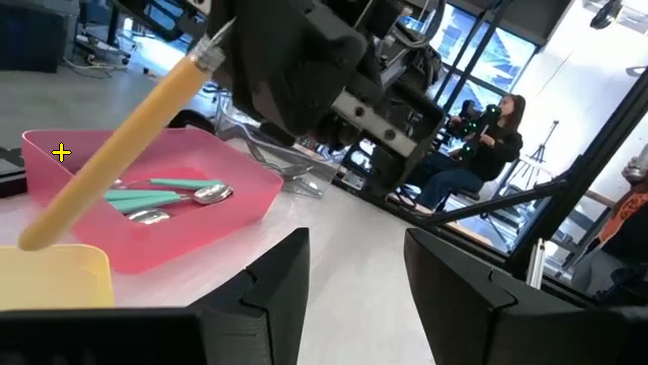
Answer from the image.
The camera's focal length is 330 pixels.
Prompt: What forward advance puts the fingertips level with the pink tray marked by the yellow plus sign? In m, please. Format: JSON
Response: {"answer_m": 0.260}

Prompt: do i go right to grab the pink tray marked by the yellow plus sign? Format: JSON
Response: {"answer": false}

